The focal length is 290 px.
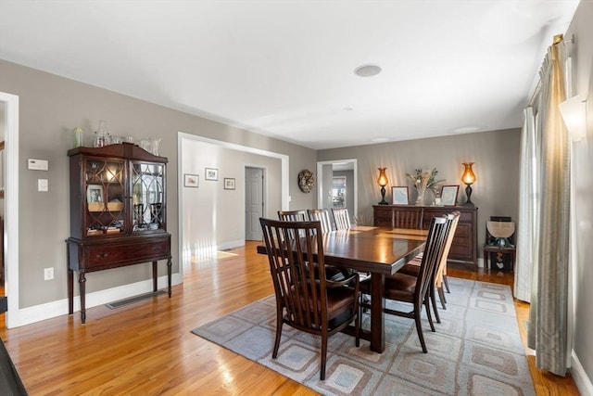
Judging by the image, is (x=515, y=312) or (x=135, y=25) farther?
(x=515, y=312)

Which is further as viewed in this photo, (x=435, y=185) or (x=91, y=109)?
(x=435, y=185)

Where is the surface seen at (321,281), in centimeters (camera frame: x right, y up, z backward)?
(15, -51, -179)

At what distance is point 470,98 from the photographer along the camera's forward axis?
11.1ft

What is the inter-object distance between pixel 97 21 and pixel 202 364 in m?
2.41

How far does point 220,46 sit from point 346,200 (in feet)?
30.3

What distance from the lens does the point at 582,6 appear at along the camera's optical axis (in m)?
1.68

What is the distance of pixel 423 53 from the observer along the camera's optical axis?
2352mm

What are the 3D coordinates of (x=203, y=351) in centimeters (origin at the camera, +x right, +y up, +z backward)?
(-69, -114, -215)

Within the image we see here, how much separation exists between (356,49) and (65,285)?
136 inches

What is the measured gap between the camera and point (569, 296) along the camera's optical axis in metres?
1.94

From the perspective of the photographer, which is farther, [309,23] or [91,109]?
[91,109]

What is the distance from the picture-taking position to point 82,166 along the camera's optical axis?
8.97ft

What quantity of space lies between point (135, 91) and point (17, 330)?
2.48 metres

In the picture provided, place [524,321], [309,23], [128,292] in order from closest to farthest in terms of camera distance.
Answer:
[309,23] < [524,321] < [128,292]

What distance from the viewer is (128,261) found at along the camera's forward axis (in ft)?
9.86

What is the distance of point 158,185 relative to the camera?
3.38m

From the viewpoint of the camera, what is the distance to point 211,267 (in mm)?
4707

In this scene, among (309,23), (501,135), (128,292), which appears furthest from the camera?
(501,135)

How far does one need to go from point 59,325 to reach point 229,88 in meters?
2.74

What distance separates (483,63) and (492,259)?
3.39 meters

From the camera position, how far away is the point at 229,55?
7.86 feet

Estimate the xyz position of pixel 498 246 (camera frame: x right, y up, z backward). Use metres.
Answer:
(3.09, -0.74, -4.45)
